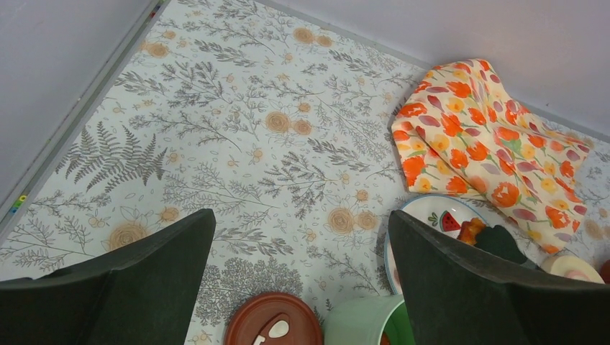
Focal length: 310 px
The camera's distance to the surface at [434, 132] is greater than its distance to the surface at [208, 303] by 14.2 centimetres.
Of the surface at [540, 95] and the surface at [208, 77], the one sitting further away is the surface at [540, 95].
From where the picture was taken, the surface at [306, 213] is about 44.2 centimetres away.
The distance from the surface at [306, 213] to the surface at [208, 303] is 17.0 centimetres.
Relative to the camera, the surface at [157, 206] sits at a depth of 39.7 centimetres.
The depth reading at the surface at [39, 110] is 40.3 centimetres.
